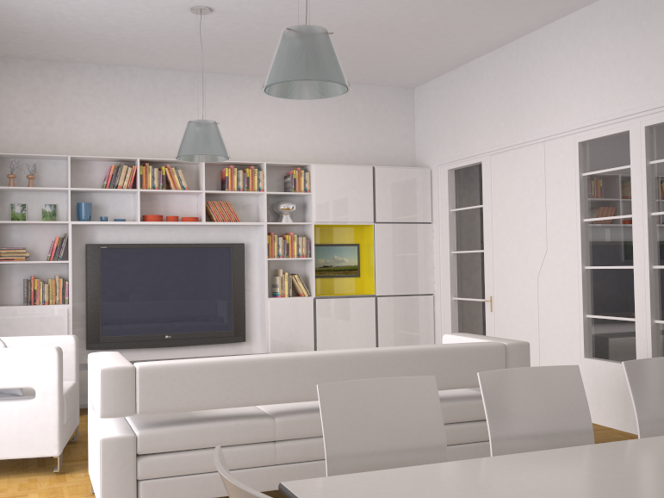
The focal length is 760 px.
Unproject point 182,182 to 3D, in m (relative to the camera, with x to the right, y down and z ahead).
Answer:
(-1.56, -0.70, 7.93)

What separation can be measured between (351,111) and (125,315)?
3506mm

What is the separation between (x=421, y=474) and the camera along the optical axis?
7.47 feet

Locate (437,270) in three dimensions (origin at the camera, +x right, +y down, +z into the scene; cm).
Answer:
(122, 25, 883)

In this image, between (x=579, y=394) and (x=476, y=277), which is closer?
(x=579, y=394)

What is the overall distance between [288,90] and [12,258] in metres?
4.39

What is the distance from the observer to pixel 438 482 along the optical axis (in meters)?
2.19

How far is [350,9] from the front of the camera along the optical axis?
6.39 m

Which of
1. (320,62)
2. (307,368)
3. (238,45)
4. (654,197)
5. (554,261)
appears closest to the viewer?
(320,62)

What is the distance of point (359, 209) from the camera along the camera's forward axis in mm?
8585

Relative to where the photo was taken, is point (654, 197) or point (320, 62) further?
point (654, 197)

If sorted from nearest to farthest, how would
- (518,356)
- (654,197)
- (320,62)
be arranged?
(320,62) → (518,356) → (654,197)

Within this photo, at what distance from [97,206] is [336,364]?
4.40 m

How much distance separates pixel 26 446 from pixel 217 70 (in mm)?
4689

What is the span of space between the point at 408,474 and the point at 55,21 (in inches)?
223

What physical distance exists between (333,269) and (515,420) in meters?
5.86

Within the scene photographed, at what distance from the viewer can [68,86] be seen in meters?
7.84

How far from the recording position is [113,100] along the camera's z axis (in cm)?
800

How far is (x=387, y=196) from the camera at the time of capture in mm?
8722

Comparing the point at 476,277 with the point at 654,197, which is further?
the point at 476,277

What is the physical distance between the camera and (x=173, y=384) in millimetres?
3994

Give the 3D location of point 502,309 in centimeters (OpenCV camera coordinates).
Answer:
(170, 60, 763)

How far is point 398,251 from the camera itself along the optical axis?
28.7 ft
